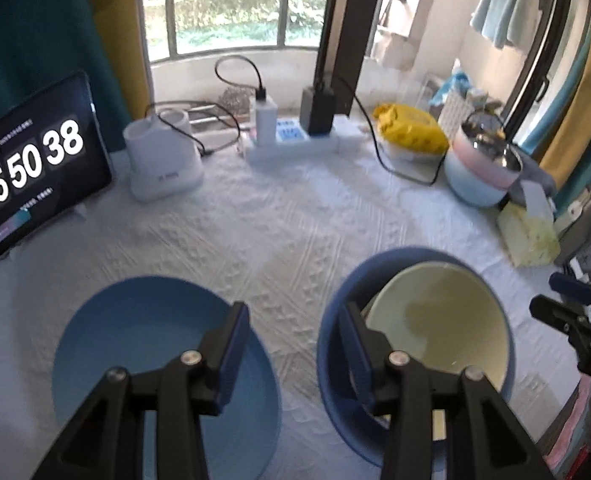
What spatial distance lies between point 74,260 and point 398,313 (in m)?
0.332

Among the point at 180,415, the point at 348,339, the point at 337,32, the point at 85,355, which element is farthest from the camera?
the point at 337,32

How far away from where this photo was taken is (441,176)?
377 mm

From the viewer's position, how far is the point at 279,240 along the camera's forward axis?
0.274 m

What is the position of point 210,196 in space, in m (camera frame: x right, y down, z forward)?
(-0.102, -0.053, 0.298)

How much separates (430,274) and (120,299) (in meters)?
0.246

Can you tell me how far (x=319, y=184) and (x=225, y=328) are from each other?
10.40 inches

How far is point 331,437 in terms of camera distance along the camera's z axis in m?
0.167

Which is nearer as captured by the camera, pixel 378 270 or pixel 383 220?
pixel 378 270

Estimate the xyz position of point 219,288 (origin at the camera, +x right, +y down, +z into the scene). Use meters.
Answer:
(-0.071, 0.046, 0.233)

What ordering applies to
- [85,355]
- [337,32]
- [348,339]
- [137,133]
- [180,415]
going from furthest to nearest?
[337,32] → [137,133] → [85,355] → [348,339] → [180,415]

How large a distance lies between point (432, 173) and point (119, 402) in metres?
0.458

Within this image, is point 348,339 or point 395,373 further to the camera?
point 348,339

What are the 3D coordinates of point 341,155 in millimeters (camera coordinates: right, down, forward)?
(70, -127, 373)

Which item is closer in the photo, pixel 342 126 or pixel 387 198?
pixel 387 198

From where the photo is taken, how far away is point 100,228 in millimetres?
250

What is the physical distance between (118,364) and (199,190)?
22.0 cm

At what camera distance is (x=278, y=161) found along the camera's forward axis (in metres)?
0.349

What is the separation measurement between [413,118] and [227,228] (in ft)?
1.092

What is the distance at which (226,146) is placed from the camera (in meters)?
0.353

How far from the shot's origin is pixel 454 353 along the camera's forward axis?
15.9 cm

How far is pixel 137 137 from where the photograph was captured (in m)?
0.254

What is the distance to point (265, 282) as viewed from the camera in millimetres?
244
